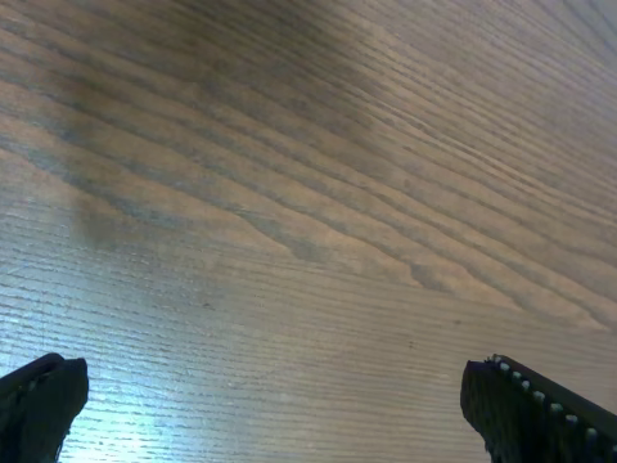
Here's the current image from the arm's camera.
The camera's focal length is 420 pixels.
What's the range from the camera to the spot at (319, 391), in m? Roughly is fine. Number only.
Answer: 0.24
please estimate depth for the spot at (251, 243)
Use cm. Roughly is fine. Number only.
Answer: 21
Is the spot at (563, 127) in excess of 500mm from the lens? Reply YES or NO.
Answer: NO.
